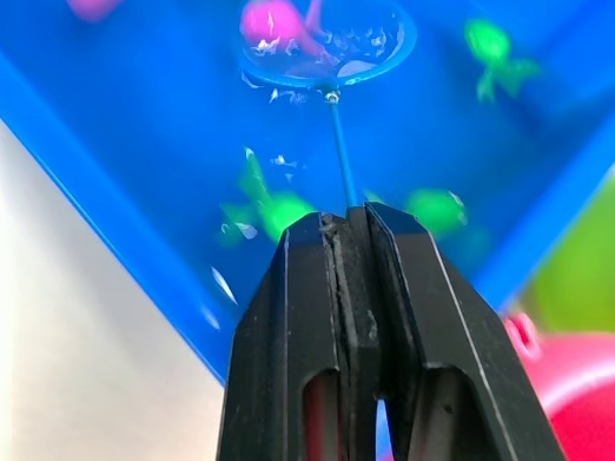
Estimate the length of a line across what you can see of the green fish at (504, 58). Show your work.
True span ≈ 3.4 cm
Endpoints: (497, 25), (512, 97)
Span in pixels = √((512 − 497)² + (97 − 25)²) = 74 px
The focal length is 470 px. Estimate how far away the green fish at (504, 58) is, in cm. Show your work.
Distance = focal length × true span ÷ span in pixels = 470 × 3.4 ÷ 74 = 21.6 cm
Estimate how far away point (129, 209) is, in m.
0.101
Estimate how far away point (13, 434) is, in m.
0.152
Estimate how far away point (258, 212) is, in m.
0.162
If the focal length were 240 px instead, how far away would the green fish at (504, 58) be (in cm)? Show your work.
Distance = focal length × true span ÷ span in pixels = 240 × 3.4 ÷ 74 = 11.0 cm
